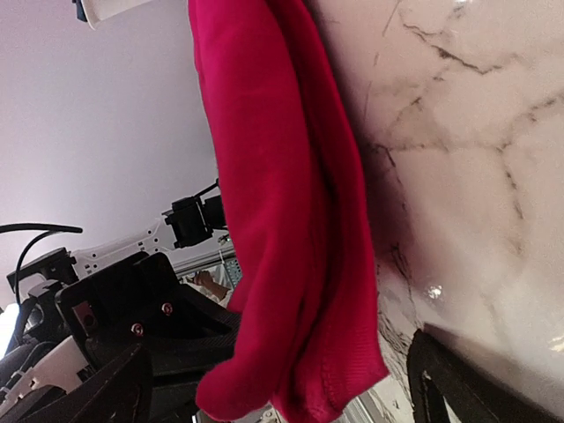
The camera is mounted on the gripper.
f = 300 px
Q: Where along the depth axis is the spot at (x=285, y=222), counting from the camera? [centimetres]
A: 8.1 cm
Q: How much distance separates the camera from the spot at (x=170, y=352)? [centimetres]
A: 10.3 cm
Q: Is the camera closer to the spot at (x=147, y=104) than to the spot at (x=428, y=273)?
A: no
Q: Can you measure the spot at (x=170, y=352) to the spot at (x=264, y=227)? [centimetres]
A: 6.5 cm
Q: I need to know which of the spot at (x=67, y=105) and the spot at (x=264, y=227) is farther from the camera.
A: the spot at (x=67, y=105)
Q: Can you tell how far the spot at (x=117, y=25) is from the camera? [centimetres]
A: 54.2 cm
